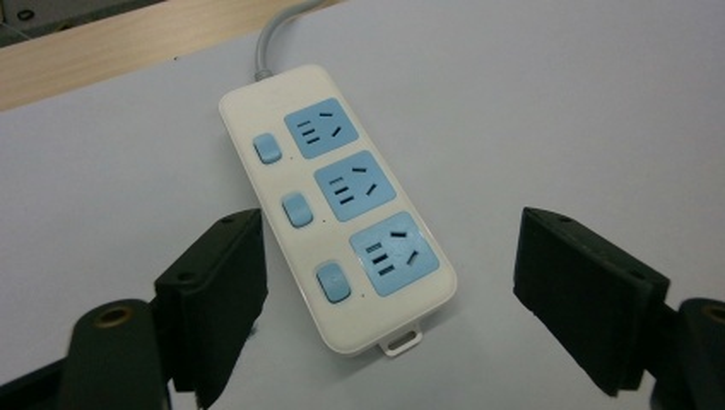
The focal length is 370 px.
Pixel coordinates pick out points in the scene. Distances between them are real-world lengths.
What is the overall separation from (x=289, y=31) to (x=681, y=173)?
298 millimetres

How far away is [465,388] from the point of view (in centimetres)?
18.5

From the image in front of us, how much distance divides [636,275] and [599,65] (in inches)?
11.30

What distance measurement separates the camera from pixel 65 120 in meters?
0.247

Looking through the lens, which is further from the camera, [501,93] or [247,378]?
[501,93]

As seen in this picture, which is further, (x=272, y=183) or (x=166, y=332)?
(x=272, y=183)

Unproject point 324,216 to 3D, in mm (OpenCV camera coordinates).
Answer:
(-20, 5, 190)

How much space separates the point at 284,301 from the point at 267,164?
0.075m

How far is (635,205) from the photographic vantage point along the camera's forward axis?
0.235m

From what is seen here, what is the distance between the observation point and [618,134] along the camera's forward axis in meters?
0.260

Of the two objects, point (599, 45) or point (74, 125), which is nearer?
point (74, 125)

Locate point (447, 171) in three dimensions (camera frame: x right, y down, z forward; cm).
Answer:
(5.4, -2.2, 24.0)

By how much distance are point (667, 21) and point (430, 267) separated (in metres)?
0.327

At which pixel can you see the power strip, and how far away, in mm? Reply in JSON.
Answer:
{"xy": [337, 200], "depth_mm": 194}

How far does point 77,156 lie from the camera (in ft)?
0.772

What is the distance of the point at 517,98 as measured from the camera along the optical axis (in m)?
0.270

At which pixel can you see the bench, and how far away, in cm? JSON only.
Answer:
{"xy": [556, 110], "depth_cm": 26.7}

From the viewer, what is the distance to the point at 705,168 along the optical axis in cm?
25.0

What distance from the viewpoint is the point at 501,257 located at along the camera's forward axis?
0.216 metres
